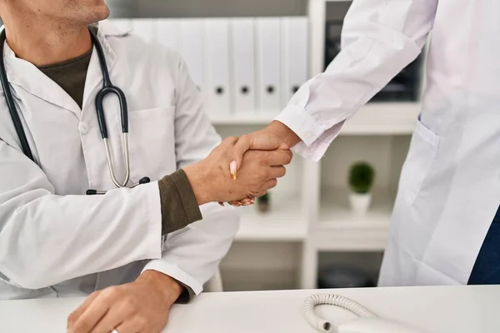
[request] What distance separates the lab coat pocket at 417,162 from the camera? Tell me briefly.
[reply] Approximately 1.57 m.
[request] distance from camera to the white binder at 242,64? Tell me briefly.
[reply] About 2.23 m.
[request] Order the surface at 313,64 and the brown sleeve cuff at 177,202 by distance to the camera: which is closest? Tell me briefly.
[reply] The brown sleeve cuff at 177,202.
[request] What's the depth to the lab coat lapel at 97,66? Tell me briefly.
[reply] Roughly 1.54 m from the viewpoint.
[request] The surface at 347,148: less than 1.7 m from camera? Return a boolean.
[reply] False
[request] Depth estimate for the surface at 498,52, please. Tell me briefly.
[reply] Around 1.41 m.
